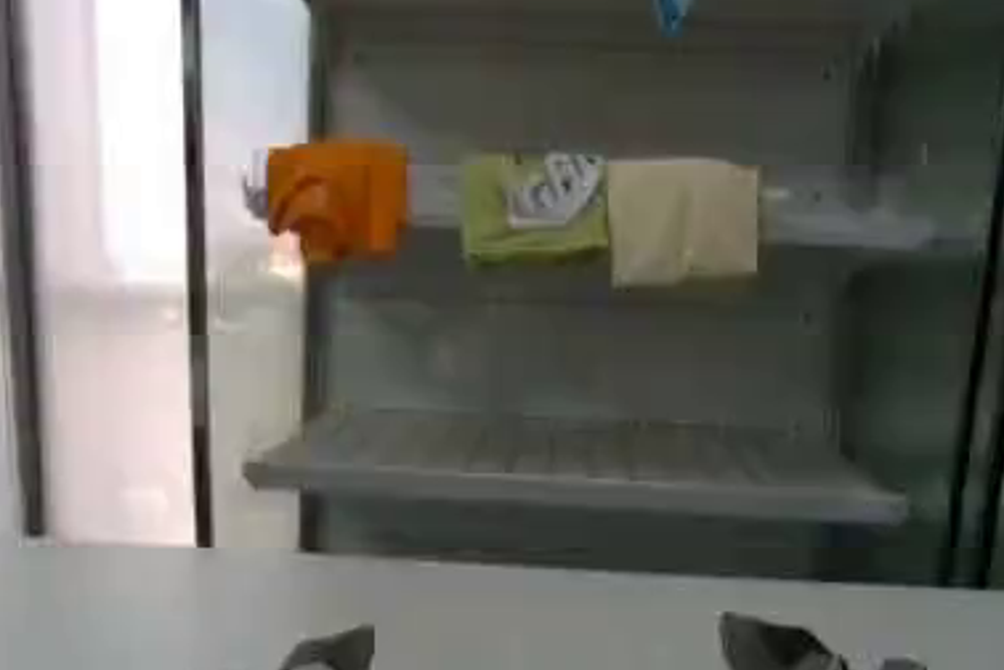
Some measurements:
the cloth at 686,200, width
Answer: 19.0 cm.
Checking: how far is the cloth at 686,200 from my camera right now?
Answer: 112.0 cm.
